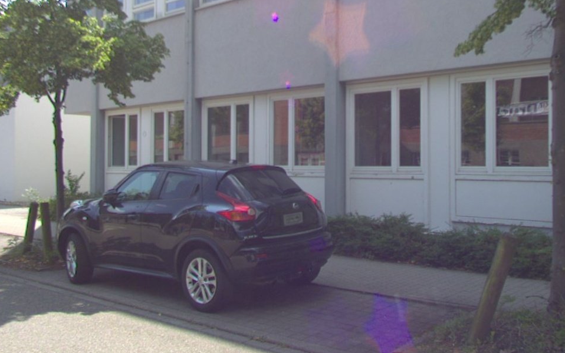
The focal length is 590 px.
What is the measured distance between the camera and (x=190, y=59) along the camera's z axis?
15.0 m

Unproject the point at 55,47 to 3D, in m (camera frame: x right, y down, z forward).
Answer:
(-3.34, -1.86, 8.67)

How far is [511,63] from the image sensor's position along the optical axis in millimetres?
9638

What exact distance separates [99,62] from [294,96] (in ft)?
18.0

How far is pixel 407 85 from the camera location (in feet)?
36.5

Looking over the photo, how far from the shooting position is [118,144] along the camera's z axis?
735 inches

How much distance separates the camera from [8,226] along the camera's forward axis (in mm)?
15771

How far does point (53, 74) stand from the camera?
9.47 m

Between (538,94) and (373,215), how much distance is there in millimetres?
7703

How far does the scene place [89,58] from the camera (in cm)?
840

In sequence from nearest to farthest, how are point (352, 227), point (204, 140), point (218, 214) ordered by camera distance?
point (218, 214)
point (352, 227)
point (204, 140)

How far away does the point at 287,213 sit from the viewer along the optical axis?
6.39 meters

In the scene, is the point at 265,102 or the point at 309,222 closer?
the point at 309,222

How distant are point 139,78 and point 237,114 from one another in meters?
4.97

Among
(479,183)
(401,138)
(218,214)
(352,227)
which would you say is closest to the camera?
(218,214)

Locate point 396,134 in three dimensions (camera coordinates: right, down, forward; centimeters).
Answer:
(257, -92, 1325)

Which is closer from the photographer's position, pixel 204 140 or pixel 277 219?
pixel 277 219

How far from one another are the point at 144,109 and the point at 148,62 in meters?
5.79

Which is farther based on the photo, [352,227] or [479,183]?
[479,183]

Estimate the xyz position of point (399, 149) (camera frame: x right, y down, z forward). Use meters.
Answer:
(2.64, -0.60, 13.20)

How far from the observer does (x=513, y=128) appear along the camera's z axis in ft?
54.9

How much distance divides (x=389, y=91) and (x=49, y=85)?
6156 millimetres

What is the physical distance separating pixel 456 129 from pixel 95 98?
1177cm
